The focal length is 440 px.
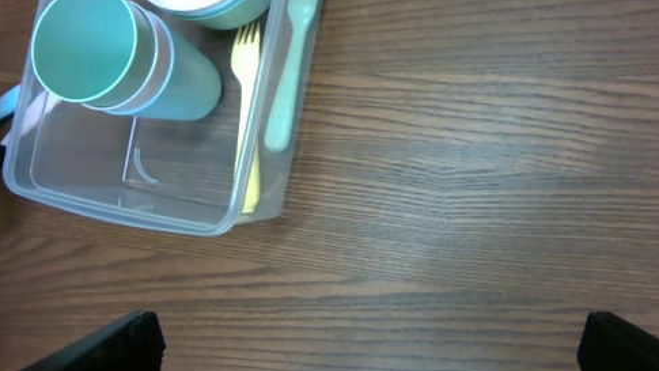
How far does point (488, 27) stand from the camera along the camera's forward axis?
1.082 ft

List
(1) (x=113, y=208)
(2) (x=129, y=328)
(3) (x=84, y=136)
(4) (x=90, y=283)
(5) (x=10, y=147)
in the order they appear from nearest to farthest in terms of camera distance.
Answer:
(2) (x=129, y=328), (1) (x=113, y=208), (5) (x=10, y=147), (3) (x=84, y=136), (4) (x=90, y=283)

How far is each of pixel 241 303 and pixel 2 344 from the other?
0.829 feet

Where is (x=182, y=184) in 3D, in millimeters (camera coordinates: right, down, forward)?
(-128, -1, 399)

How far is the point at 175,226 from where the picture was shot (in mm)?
281

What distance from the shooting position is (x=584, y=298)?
296mm

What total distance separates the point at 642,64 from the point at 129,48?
0.374 metres

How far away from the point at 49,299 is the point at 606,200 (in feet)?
1.591

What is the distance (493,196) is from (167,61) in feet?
0.811

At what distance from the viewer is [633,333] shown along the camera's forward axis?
7.6 cm

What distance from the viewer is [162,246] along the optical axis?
15.75 inches

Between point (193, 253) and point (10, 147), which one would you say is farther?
point (193, 253)

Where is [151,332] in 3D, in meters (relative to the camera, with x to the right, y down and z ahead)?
(-0.038, 0.031, 0.097)

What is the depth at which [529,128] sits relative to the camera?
315 mm

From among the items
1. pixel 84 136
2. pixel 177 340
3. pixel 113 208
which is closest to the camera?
pixel 113 208

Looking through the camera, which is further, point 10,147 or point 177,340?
point 177,340

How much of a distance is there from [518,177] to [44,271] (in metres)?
0.433

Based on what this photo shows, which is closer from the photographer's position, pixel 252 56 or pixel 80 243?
pixel 252 56

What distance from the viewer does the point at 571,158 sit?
1.001 ft

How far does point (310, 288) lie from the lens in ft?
1.170

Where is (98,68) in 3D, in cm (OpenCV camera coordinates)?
(-16.5, -8.4, 32.7)

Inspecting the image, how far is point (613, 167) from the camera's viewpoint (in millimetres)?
296

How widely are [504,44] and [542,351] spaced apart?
0.746 ft
